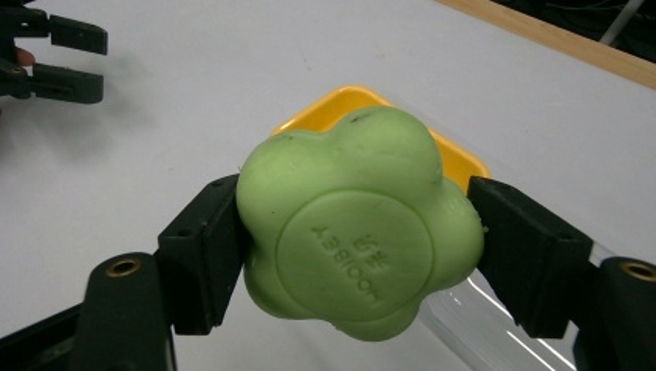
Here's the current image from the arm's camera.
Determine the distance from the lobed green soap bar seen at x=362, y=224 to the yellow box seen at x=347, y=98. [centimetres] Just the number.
19.3
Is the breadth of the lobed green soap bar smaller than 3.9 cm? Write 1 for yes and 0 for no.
0
